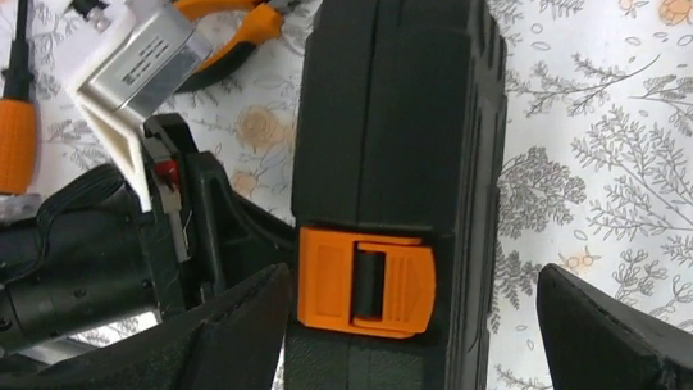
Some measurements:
**Does the flipped-out orange latch lie farther from the camera than the orange handle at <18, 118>, or closer to it?**
closer

**The flipped-out orange latch won't move. To reach it, does the tool case at <402, 112> go up or down in the image?**
down

**In this photo, is the orange handle on the left or the right side of the gripper?**
left

**Find the orange handle in the image. Is the flipped-out orange latch to the right or left of it?**
right

**To get to the tool case at <402, 112> in this view, which way must the orange handle slide, left or right?**
right

